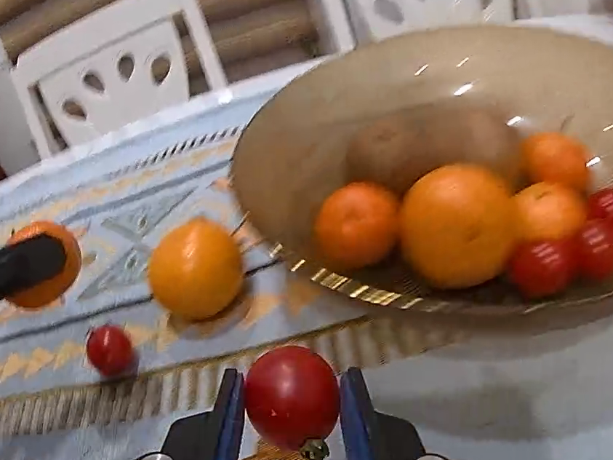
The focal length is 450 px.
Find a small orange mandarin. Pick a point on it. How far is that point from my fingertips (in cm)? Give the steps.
Where the fingertips would meet: pixel (290, 396), depth ~ 12.9 cm
Small orange mandarin: pixel (357, 224), depth ~ 21.2 cm
Ahead = object depth - fingertip depth = 21.2 - 12.9 = 8.3 cm
Right of the fingertips ~ 3.3 cm
Down from the fingertips ~ -5.9 cm
Straight-line distance = sqrt(ahead**2 + right**2 + down**2) = sqrt(8.3**2 + 3.3**2 + (-5.9)**2) = 10.7 cm
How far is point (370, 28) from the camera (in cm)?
61.6
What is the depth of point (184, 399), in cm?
22.1
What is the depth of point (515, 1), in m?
0.584
